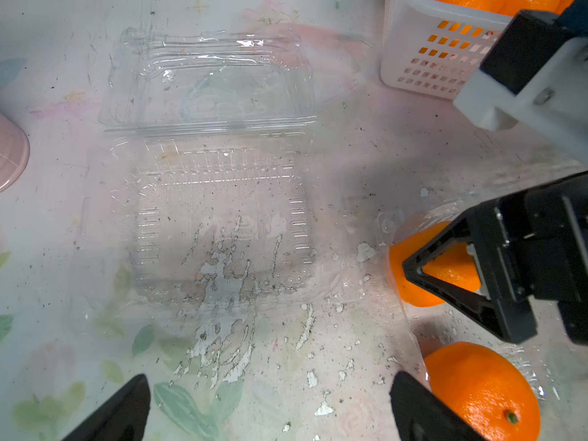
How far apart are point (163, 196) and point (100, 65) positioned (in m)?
0.18

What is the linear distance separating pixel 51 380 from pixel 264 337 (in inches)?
7.15

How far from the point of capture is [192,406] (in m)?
0.19

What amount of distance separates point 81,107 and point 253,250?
24.9cm

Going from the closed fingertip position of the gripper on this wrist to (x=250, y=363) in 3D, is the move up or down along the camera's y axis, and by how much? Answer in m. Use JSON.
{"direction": "down", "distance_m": 0.063}

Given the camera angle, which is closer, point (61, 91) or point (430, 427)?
point (430, 427)

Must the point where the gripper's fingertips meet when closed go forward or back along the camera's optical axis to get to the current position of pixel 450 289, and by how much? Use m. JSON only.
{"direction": "forward", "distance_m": 0.070}

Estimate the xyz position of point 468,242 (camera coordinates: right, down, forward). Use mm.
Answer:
(105, 13, 161)

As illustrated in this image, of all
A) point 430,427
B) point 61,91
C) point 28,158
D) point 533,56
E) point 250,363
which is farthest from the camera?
point 61,91

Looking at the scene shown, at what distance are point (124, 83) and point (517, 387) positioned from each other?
45.5 centimetres

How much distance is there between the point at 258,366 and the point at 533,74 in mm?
249

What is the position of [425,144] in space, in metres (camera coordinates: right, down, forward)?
(0.155, -0.084, 0.318)

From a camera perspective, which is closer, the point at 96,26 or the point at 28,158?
the point at 28,158

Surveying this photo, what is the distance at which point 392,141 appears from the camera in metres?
0.31

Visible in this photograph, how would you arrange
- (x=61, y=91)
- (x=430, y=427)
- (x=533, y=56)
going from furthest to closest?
(x=61, y=91)
(x=533, y=56)
(x=430, y=427)

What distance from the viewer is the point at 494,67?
147mm

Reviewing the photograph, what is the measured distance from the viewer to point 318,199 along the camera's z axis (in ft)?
0.89

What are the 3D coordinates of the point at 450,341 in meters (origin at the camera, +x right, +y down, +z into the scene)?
(0.148, 0.109, 0.247)

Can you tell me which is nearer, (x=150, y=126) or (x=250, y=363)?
(x=250, y=363)

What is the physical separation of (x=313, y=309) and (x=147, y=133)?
251mm

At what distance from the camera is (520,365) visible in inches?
9.87

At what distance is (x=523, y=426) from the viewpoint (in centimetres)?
17.8

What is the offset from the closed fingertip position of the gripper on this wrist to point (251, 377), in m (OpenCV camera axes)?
(-0.029, 0.073, 0.115)

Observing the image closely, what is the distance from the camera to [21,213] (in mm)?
219

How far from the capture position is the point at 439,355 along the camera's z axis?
21.0 cm

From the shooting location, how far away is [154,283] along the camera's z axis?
21.9 cm

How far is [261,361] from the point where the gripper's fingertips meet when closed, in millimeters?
138
